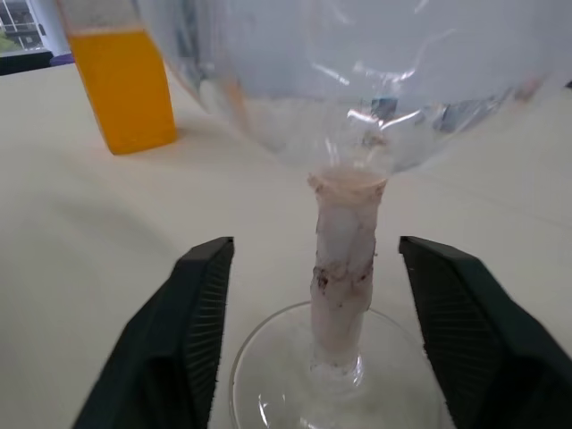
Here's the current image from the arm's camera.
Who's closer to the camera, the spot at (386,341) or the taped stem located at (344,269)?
The taped stem located at (344,269).
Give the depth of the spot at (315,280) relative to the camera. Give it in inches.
3.4 inches.
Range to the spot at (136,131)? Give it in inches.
10.2 inches.
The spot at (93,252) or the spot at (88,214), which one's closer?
The spot at (93,252).
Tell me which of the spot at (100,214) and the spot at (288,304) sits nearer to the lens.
The spot at (288,304).
